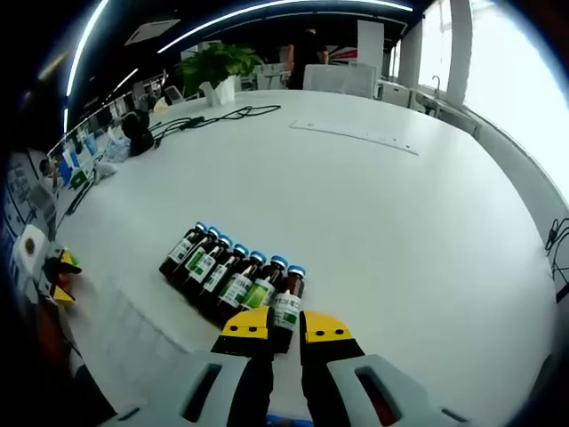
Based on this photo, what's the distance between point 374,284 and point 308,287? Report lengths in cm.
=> The actual distance between point 374,284 and point 308,287 is close to 5.9 centimeters.
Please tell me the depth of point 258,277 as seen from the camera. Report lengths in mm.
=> The camera sees point 258,277 at a depth of 141 millimeters.
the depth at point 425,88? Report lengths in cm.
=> From the viewpoint of this photo, point 425,88 is 205.0 centimeters away.
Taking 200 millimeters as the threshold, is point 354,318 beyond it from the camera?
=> No.
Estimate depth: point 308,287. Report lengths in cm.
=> From the lens, point 308,287 is about 14.8 centimeters away.
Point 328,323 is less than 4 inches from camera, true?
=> Yes.
